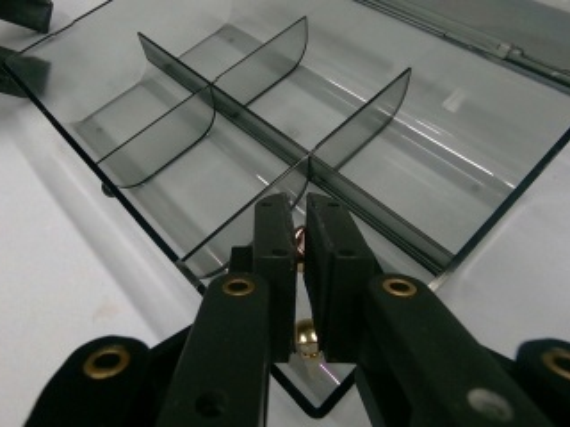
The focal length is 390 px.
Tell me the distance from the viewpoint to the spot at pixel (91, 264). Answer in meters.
0.155 meters
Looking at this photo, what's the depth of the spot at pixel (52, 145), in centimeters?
19.2 centimeters
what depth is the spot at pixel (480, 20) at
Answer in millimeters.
209 millimeters
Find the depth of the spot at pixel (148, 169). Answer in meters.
0.170 meters
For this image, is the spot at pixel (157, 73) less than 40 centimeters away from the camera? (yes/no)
Yes
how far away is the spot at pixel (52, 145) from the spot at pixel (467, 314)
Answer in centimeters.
20.2 centimeters
